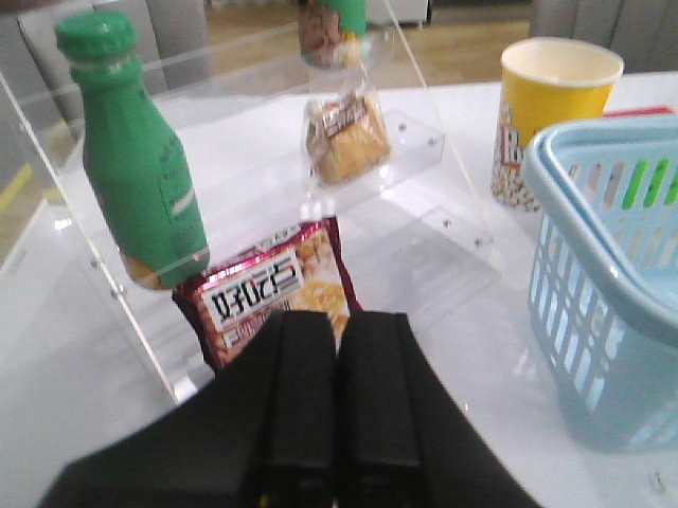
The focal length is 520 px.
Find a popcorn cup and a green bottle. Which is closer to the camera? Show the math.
Popcorn cup: at (556, 79), depth: about 52.5 cm
Green bottle: at (135, 164), depth: about 33.3 cm
Depths: 33.3 < 52.5
Closer: green bottle
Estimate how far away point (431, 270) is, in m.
0.560
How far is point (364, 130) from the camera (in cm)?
48.7
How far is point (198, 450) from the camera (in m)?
0.067
